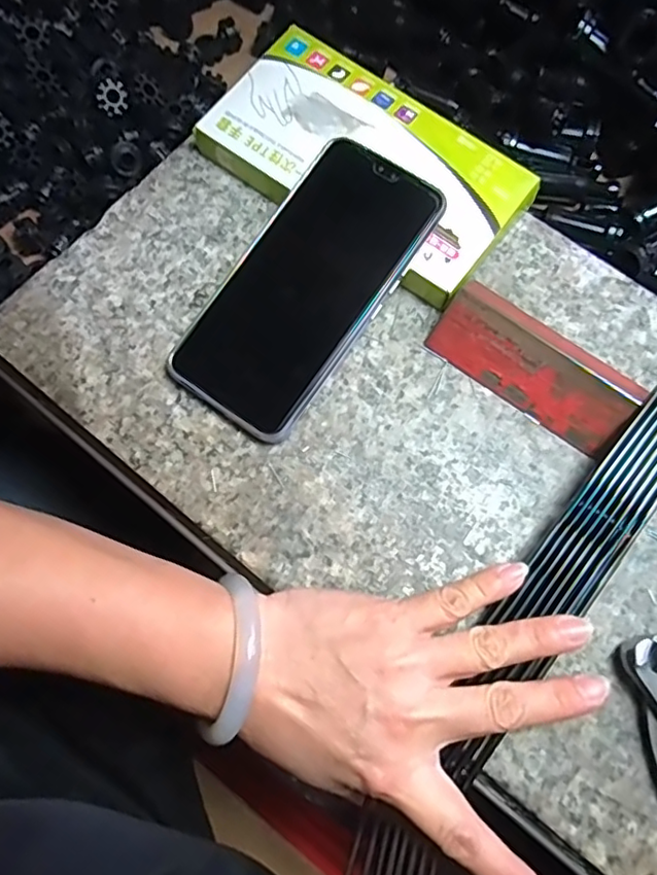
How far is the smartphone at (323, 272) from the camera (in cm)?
31.7
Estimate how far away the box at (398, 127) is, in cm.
34.8
